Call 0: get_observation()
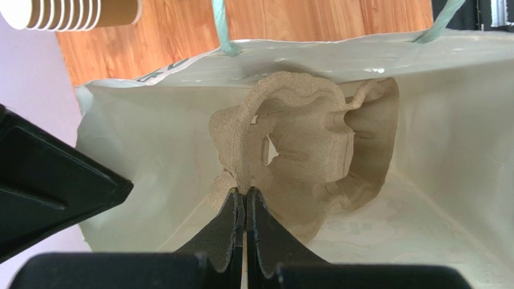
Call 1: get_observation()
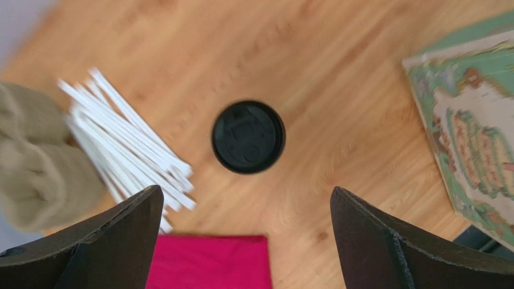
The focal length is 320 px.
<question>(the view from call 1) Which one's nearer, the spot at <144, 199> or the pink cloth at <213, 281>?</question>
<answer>the spot at <144, 199></answer>
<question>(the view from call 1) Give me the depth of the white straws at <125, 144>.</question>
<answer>492 millimeters or so.</answer>
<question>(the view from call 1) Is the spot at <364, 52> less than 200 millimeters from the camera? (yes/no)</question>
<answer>no</answer>
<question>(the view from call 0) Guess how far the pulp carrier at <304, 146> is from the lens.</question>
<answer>The depth is 174 millimeters.</answer>
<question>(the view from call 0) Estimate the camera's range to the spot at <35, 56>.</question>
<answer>I'd estimate 647 millimeters.</answer>
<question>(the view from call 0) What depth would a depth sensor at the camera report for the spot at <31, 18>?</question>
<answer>I'd estimate 392 millimeters.</answer>
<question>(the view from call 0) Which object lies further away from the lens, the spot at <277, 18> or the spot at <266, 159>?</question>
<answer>The more distant is the spot at <277, 18>.</answer>
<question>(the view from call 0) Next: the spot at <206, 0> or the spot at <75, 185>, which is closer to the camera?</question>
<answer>The spot at <75, 185> is closer to the camera.</answer>
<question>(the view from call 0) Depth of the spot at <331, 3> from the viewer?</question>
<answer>Estimated at 384 millimeters.</answer>
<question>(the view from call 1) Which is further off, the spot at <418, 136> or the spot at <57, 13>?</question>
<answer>I think the spot at <57, 13>.</answer>
